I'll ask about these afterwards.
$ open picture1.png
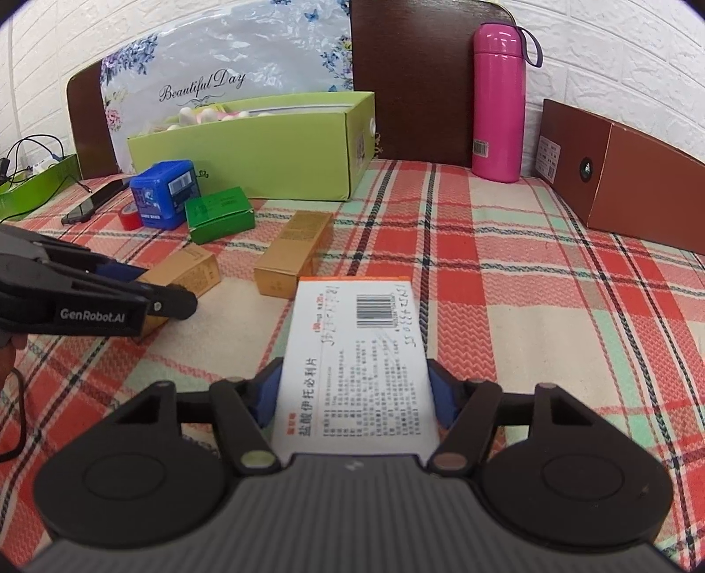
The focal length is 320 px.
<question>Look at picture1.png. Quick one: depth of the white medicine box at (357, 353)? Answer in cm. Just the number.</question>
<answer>13.6</answer>
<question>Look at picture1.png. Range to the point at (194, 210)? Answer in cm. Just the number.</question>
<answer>27.5</answer>
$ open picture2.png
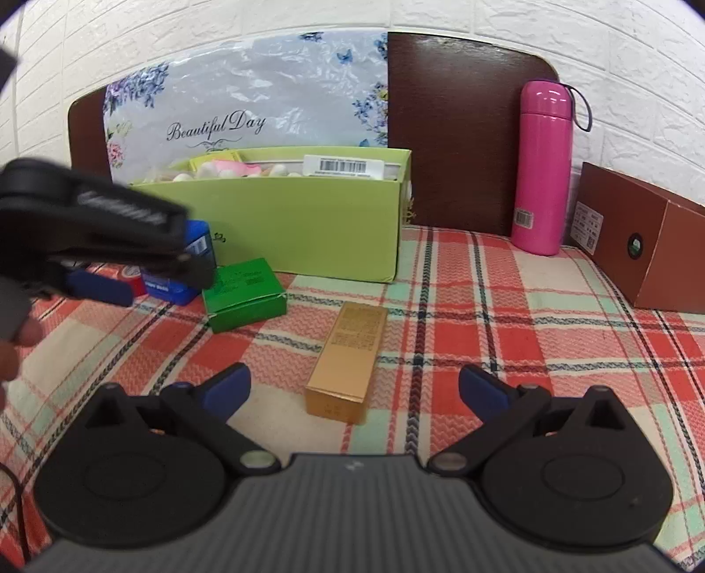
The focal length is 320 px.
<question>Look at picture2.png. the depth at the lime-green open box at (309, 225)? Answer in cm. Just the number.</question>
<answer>26.1</answer>
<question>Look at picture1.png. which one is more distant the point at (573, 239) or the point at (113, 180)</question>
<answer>point at (113, 180)</answer>
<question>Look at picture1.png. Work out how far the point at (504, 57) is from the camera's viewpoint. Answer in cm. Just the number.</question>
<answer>27.1</answer>
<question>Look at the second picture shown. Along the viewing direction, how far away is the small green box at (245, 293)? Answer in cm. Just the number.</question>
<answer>23.1</answer>
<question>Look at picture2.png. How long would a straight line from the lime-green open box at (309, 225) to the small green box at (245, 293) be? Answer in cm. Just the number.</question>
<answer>7.5</answer>
